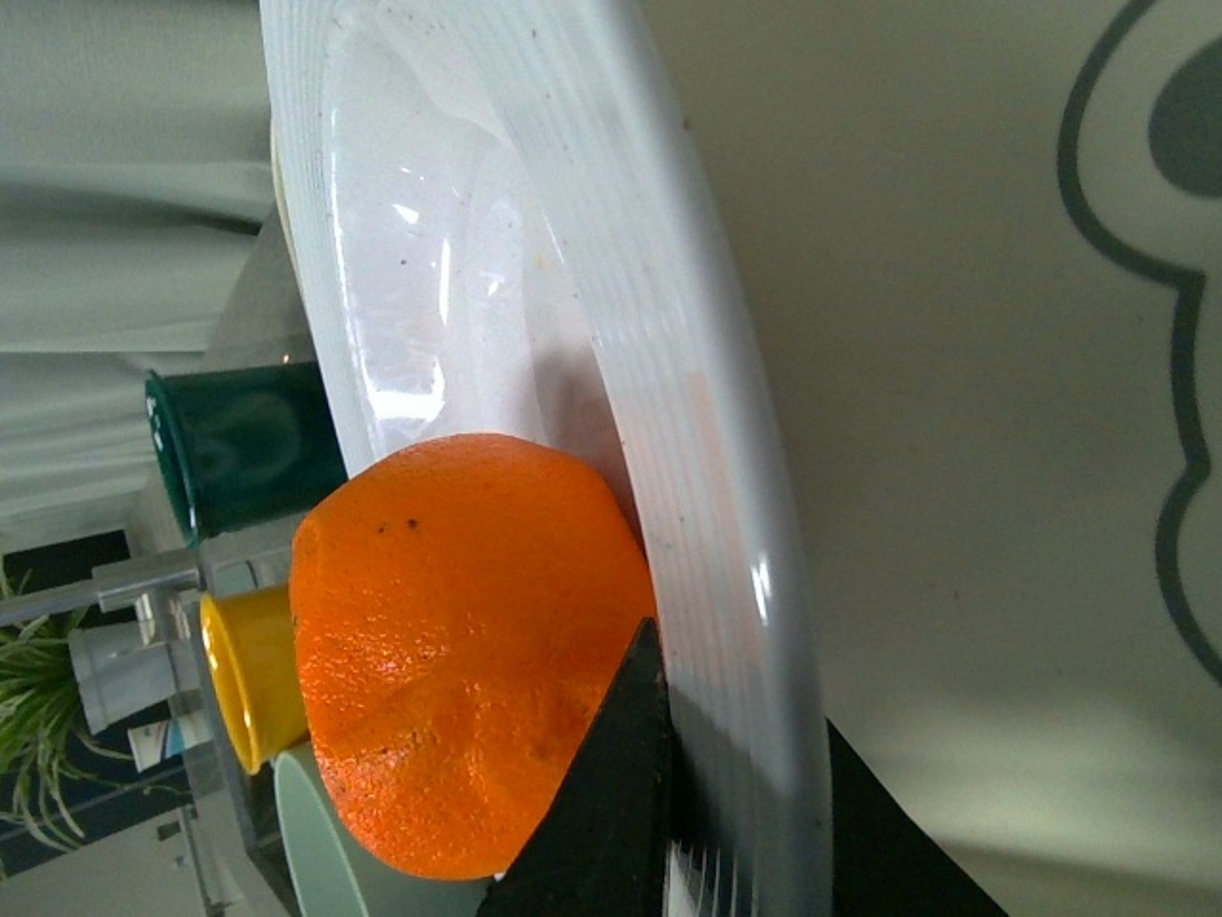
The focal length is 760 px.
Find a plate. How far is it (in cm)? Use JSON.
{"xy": [516, 266], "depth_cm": 15.9}
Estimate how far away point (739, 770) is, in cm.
6.6
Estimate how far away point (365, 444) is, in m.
0.237
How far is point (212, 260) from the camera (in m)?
0.413
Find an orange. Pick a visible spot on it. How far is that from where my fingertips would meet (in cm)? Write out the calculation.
Where the fingertips would meet: pixel (671, 638), depth ≈ 10.0 cm
Orange: pixel (472, 591), depth ≈ 11.3 cm
Ahead = object depth - fingertip depth = 11.3 - 10.0 = 1.3 cm
Right of the fingertips ≈ -2.9 cm
Down from the fingertips ≈ -0.4 cm
Total distance = √(ahead² + right² + down²) = √(1.3² + (-2.9)² + (-0.4)²) = 3.2 cm
